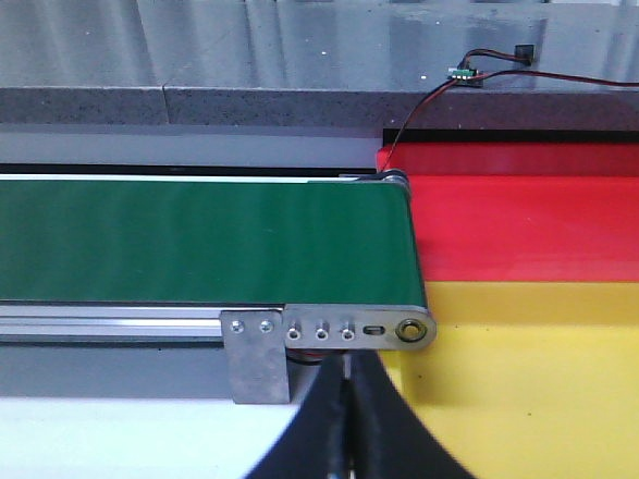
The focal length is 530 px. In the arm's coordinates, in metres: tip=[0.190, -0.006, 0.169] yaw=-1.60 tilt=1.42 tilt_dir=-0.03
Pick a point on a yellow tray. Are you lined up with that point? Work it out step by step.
Yellow tray: at (555, 387)
Where the gripper would land if it went straight down: below the picture
Error right in the picture ≈ 0.118 m
Error up in the picture ≈ 0.158 m
Picture right, in the arm's axes = (cos(yaw), sin(yaw)) = (cos(-1.60), sin(-1.60)) = (-0.029, -1.000)
Picture up, in the arm's axes = (-sin(yaw), cos(yaw)) = (1.000, -0.029)
Move = error right × picture right + error up × picture up = 0.118 × (-0.029, -1.000) + 0.158 × (1.000, -0.029) = (0.155, -0.123) m
Target = tip + move = (0.190, -0.006) + (0.155, -0.123) = (0.345, -0.129) m
Distance to move = √(0.155² + (-0.123)²) = 0.198 m
Lined up (within 0.02 m)? 0.198 ≥ 0.02, so no
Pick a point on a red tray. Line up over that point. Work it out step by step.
Red tray: at (506, 211)
Where the gripper would land if it went straight down: below the picture
Error right in the picture ≈ 0.146 m
Error up in the picture ≈ 0.380 m
Picture right, in the arm's axes = (cos(yaw), sin(yaw)) = (cos(-1.60), sin(-1.60)) = (-0.029, -1.000)
Picture up, in the arm's axes = (-sin(yaw), cos(yaw)) = (1.000, -0.029)
Move = error right × picture right + error up × picture up = 0.146 × (-0.029, -1.000) + 0.380 × (1.000, -0.029) = (0.376, -0.157) m
Target = tip + move = (0.190, -0.006) + (0.376, -0.157) = (0.566, -0.163) m
Distance to move = √(0.376² + (-0.157)²) = 0.407 m
Lined up already (within 0.02 m)? 0.407 ≥ 0.02, so no
